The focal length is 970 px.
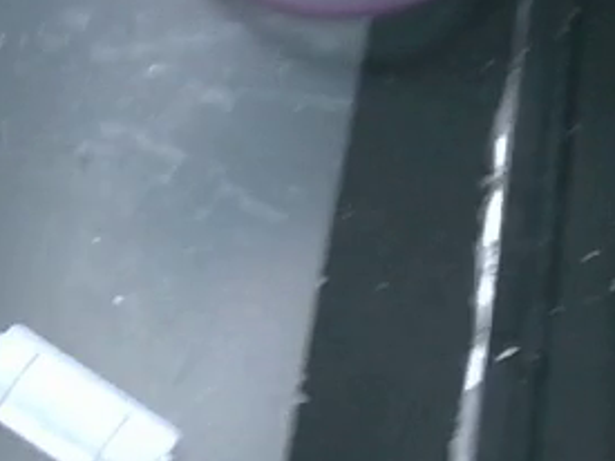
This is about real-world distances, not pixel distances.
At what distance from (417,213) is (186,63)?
0.271ft

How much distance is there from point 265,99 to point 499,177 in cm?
7.4

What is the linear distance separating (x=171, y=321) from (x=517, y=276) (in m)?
0.101

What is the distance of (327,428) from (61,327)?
0.256 ft

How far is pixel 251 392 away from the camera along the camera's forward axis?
0.267 meters

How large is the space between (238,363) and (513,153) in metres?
0.105

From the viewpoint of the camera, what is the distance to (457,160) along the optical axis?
0.295 metres

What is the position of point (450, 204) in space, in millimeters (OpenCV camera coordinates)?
(43, -7, 290)

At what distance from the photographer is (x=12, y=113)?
0.293 meters

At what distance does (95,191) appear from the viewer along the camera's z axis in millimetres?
286

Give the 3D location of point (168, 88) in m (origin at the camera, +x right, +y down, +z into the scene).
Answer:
(-0.040, -0.041, 0.298)

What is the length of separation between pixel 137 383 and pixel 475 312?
0.097 m

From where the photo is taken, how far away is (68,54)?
301 millimetres

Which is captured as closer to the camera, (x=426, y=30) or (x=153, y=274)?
(x=153, y=274)

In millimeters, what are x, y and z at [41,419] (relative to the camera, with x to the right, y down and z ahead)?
(-71, 51, 262)

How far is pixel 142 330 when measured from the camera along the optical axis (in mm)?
272

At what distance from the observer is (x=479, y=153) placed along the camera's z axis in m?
0.296

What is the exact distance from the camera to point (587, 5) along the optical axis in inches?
12.47

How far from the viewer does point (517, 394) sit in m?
0.271
